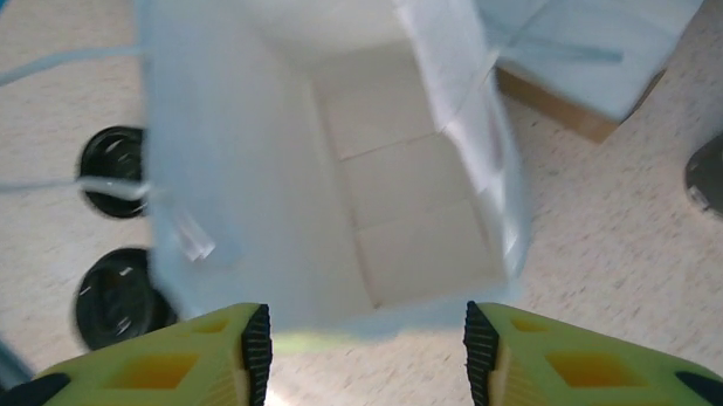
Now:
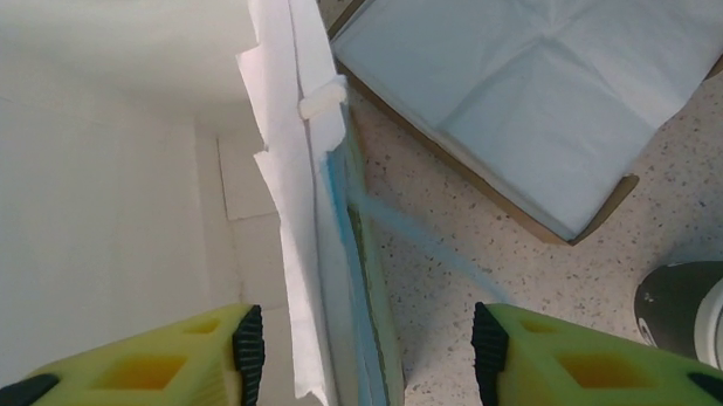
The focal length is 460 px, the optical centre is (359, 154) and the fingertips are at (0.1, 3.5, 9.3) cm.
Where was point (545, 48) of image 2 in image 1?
out of view
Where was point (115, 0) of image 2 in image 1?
out of view
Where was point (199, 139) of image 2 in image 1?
[313, 94]
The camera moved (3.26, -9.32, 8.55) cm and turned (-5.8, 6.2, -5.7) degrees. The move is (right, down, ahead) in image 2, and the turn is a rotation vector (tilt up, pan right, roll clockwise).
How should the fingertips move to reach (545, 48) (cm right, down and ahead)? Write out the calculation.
In image 1: out of view, so can't triangulate
Depth ≈ 30.0 cm
Right of the camera = (x − centre x) × depth ÷ focal length = (545 − 359) × 30.0 ÷ 460 = 12.1 cm
Down from the camera = (y − centre y) × depth ÷ focal length = (48 − 154) × 30.0 ÷ 460 = -6.9 cm
Offset = (right, down, depth) − fingertips = (12.1, -6.9, 30.0) − (0.1, 3.5, 9.3) = (12.0, -10.4, 20.7) cm
Would closing now pinch that exact spot? no
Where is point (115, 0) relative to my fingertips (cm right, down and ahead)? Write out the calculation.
In image 1: out of view, so can't triangulate
Depth ≈ 16.5 cm
Right of the camera ≈ -8.9 cm
Down from the camera ≈ -5.6 cm
Offset = (right, down, depth) − fingertips = (-8.9, -5.6, 16.5) − (0.1, 3.5, 9.3) = (-9.0, -9.1, 7.2) cm
Would closing now pinch that exact spot? no
